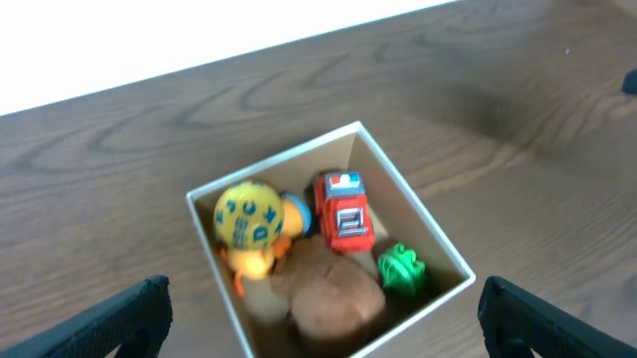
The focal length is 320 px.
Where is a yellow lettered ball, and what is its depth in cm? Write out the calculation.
Location: (249, 209)
Edge pixels: (214, 214), (283, 214)
Apparent span = 283 - 214 = 69 px
Real span ~ 5.9 cm
Distance = focal length * real span / apparent span = 320 * 5.9 / 69 = 27.4 cm
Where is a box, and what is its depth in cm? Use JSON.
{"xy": [345, 149], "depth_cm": 35.8}
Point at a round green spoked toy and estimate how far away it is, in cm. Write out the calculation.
Location: (401, 268)
Edge pixels: (385, 252), (418, 292)
Apparent span = sqrt((418 - 385)**2 + (292 - 252)**2) = 52 px
Real span ~ 5.0 cm
Distance = focal length * real span / apparent span = 320 * 5.0 / 52 = 30.8 cm
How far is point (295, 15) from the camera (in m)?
0.508
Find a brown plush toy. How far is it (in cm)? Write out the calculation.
Location: (330, 291)
Edge pixels: (296, 326), (358, 265)
Apparent span = sqrt((358 - 296)**2 + (326 - 265)**2) = 87 px
Real span ~ 7.4 cm
Distance = focal length * real span / apparent span = 320 * 7.4 / 87 = 27.2 cm
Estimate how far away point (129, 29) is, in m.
0.421
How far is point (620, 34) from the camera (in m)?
0.606
